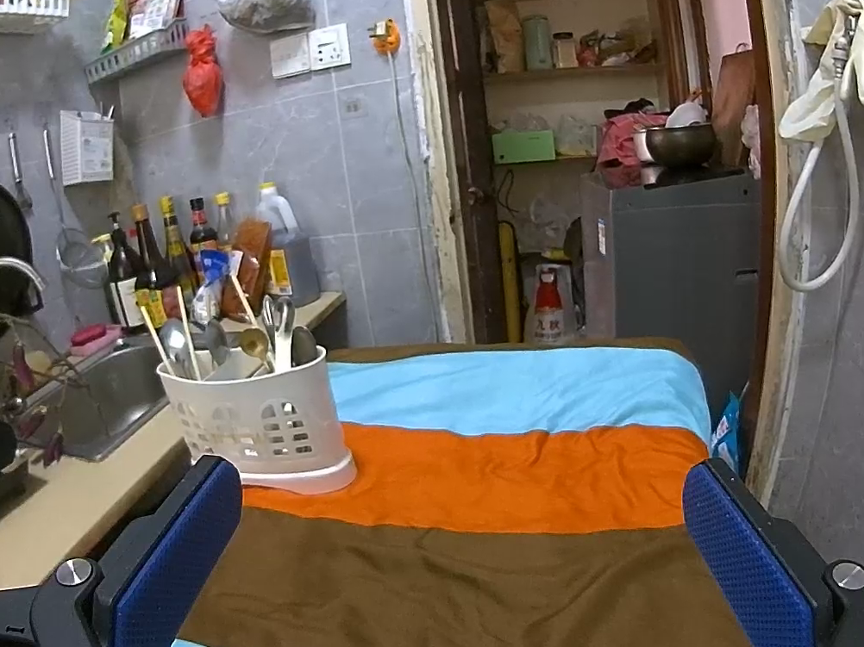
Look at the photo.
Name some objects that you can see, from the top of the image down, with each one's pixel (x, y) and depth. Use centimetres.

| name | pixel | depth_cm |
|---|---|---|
| red plastic bag | [203, 79] | 93.2 |
| white plastic utensil basket | [86, 138] | 88.1 |
| glass sauce bottle | [202, 236] | 106.2 |
| glass sauce bottle | [176, 250] | 102.8 |
| gray refrigerator | [669, 254] | 131.8 |
| glass sauce bottle | [124, 267] | 95.6 |
| glass sauce bottle | [159, 275] | 95.0 |
| metal spoon | [253, 342] | 47.2 |
| metal spoon | [303, 345] | 47.2 |
| stainless steel sink | [122, 390] | 91.3 |
| white plastic utensil basket | [284, 430] | 45.0 |

